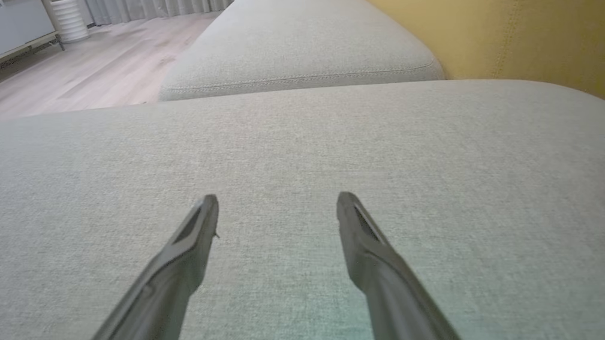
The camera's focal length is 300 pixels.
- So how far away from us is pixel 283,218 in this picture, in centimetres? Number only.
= 18.7
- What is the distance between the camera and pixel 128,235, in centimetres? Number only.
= 17.7
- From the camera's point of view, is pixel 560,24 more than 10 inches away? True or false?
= True
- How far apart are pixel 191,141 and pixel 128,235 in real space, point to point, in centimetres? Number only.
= 11.1
